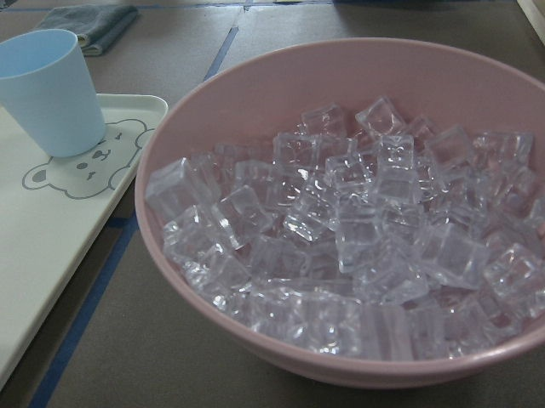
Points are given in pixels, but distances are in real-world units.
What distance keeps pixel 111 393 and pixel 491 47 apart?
455 mm

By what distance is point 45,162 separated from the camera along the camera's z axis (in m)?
0.344

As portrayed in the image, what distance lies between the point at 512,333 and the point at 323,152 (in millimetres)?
134

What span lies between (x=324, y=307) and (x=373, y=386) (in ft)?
0.104

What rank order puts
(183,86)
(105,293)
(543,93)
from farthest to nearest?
(183,86) → (105,293) → (543,93)

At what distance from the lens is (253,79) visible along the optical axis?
0.776ft

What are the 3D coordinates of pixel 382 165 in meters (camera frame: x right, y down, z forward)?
(0.058, -0.022, 0.211)

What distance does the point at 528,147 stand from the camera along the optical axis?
194 millimetres

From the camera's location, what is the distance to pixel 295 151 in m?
0.232

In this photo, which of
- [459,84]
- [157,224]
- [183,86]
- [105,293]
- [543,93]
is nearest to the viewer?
[157,224]

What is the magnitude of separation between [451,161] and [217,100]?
0.134m

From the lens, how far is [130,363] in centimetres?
21.6

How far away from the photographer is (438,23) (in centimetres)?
45.5

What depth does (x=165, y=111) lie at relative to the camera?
0.375 metres

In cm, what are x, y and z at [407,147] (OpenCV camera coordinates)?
(7.3, -3.2, 21.6)

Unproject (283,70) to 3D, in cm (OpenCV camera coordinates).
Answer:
(0.7, -8.2, 24.0)

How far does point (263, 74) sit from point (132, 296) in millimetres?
158

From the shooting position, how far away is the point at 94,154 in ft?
1.137

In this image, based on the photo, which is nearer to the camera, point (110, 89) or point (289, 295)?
point (289, 295)

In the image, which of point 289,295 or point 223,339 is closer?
point 289,295

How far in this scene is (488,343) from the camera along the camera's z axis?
13.4 centimetres

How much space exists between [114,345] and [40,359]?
0.042 meters
